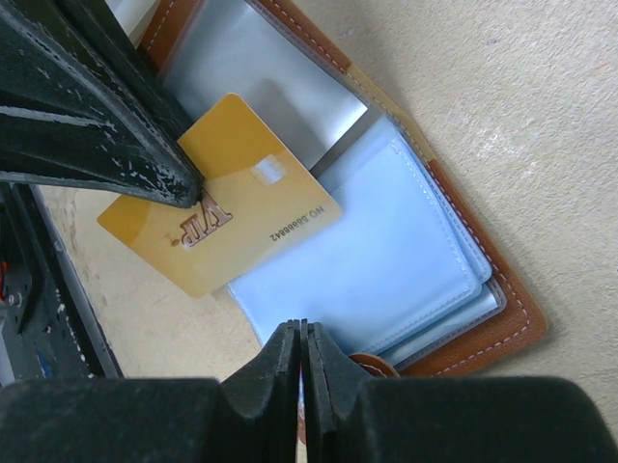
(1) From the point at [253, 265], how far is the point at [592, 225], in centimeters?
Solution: 10.7 cm.
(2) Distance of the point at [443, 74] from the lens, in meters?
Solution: 0.131 m.
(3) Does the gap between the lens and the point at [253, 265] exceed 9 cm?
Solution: Yes.
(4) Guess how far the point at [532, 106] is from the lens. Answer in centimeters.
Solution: 11.4 cm.
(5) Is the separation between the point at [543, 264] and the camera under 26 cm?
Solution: Yes.
